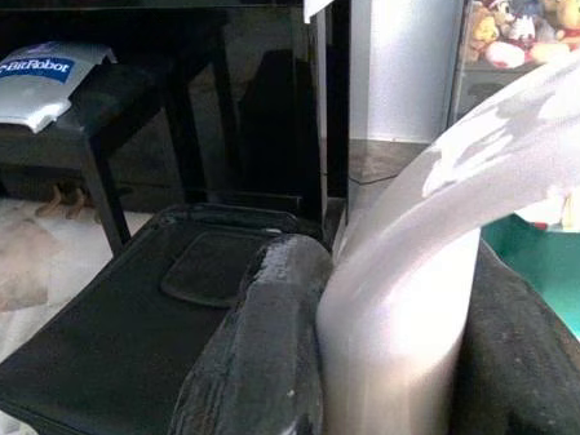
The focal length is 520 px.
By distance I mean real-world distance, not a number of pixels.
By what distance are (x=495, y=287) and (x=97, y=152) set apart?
849 mm

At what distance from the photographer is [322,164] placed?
933 mm

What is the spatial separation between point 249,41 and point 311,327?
0.929 meters

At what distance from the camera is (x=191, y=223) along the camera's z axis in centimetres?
95.6

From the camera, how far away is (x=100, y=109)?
84.4 centimetres

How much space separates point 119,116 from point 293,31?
0.324 metres

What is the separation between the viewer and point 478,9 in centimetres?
94.9

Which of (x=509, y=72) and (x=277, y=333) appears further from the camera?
(x=509, y=72)

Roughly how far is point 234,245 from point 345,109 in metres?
0.350

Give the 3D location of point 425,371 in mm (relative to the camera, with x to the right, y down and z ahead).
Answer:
(17, 19, 65)

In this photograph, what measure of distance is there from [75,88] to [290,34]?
0.367m

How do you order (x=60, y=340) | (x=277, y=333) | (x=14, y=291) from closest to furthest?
(x=277, y=333) < (x=60, y=340) < (x=14, y=291)

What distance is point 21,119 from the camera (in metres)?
0.782

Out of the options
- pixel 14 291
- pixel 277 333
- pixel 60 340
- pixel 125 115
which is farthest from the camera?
pixel 14 291

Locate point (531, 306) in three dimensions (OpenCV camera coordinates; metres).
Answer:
(0.031, 0.012, 0.066)

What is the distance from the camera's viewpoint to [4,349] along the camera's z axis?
3.360ft

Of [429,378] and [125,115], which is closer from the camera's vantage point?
[429,378]

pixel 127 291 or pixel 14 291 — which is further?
pixel 14 291

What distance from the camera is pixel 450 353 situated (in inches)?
2.59

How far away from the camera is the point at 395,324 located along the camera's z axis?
61 millimetres

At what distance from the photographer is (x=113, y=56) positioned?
0.938 metres

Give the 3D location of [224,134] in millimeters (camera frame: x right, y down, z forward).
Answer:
(-135, -172, 1079)
